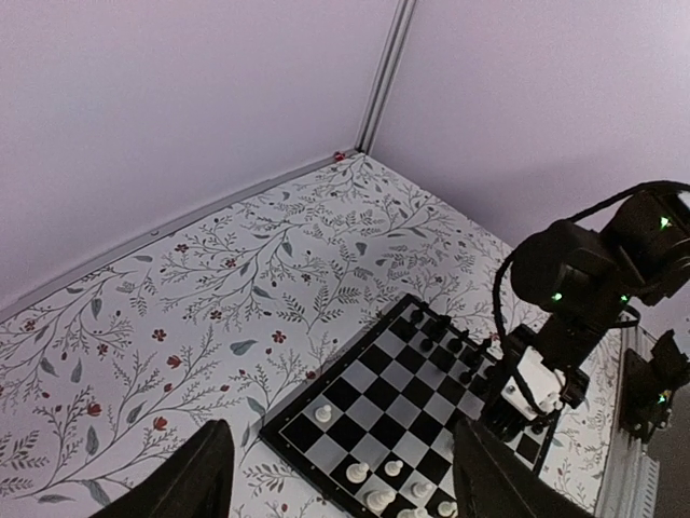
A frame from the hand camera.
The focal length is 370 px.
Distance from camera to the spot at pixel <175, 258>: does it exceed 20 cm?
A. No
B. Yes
B
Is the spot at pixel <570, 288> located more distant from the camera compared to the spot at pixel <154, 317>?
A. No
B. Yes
A
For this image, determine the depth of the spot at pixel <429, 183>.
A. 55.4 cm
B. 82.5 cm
B
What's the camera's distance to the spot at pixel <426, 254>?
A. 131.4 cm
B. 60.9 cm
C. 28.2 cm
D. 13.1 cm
B
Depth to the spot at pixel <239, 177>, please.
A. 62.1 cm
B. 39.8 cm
A
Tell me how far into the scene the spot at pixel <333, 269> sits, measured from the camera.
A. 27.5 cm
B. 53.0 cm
B
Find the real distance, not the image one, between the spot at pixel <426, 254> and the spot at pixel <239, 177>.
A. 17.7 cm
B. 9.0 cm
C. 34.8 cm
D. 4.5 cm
C
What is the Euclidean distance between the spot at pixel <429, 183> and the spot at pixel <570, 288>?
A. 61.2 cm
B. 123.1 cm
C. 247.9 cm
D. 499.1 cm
A
